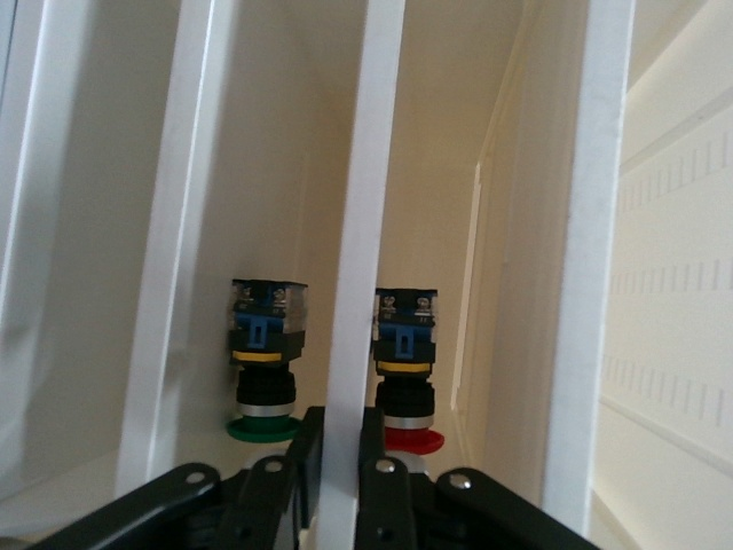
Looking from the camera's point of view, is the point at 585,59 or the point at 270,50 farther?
the point at 270,50

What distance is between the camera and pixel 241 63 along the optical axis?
181 mm

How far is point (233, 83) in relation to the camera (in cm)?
17.6

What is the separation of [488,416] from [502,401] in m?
0.033

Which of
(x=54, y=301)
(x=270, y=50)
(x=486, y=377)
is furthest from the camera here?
(x=486, y=377)

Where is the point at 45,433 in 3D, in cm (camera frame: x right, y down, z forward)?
(-13.8, 6.5, 18.7)

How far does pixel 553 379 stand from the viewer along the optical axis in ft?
0.395

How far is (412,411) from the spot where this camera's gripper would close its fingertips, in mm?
49

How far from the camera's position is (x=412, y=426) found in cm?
20.2

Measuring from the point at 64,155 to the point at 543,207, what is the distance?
18.9 cm

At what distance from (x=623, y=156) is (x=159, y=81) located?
0.266 m

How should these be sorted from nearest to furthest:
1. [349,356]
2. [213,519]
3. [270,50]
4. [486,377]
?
[213,519]
[349,356]
[270,50]
[486,377]

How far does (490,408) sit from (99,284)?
0.196 m

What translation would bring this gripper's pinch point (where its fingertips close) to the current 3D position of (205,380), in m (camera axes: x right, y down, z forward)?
(-0.059, -0.020, 0.022)

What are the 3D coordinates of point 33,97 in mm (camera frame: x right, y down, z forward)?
(-125, -68, 164)

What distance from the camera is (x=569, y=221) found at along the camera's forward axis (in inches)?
4.81

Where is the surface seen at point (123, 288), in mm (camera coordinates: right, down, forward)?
(-125, 4, 224)

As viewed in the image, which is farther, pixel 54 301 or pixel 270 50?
pixel 270 50

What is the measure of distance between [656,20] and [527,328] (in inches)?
6.72

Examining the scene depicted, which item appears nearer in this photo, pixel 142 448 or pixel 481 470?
pixel 142 448

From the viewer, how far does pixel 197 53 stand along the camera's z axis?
0.501ft

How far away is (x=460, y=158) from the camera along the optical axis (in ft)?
1.460

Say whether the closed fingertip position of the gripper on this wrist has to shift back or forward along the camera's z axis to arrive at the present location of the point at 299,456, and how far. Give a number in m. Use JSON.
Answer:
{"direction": "back", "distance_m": 0.039}

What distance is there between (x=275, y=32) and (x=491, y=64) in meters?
0.135

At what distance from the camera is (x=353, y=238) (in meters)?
0.141

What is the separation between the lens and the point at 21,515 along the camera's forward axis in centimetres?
16.8

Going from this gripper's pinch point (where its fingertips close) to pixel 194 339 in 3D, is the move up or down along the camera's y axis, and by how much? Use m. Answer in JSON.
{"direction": "up", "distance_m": 0.039}
